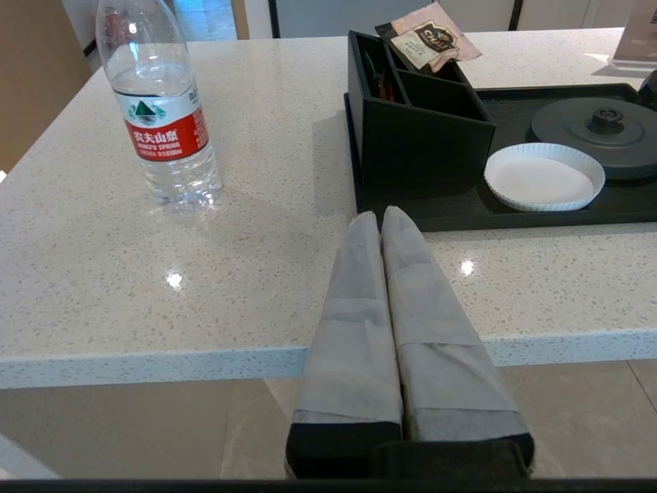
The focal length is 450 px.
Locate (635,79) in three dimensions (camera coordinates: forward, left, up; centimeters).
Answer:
(59.6, -41.8, 22.8)

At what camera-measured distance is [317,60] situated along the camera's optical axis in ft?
2.207

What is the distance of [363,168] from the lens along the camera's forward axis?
16.37 inches

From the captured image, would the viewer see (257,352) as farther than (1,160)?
No

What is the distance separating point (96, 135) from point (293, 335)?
380 mm

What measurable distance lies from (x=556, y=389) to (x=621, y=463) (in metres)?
0.219

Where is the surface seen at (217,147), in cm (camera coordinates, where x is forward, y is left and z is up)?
(49.9, 12.3, 11.0)

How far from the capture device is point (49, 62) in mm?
2456

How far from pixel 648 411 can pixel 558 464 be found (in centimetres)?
30.3

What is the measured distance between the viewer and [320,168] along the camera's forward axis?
0.463m

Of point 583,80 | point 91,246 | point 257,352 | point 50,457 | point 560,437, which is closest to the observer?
point 257,352

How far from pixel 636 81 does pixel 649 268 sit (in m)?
0.380

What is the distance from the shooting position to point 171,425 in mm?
760

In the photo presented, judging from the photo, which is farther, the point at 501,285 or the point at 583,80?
the point at 583,80

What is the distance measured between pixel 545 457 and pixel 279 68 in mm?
1063

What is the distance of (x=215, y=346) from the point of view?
0.311 metres

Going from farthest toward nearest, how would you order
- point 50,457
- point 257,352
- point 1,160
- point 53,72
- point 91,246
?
point 53,72, point 1,160, point 50,457, point 91,246, point 257,352

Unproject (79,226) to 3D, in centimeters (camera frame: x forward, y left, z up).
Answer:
(40.9, 22.7, 1.8)

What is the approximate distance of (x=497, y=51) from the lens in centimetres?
67.6

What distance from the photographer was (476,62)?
2.113 feet

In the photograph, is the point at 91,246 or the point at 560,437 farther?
the point at 560,437

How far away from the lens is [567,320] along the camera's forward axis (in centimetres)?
31.2

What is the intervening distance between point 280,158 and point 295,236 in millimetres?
128
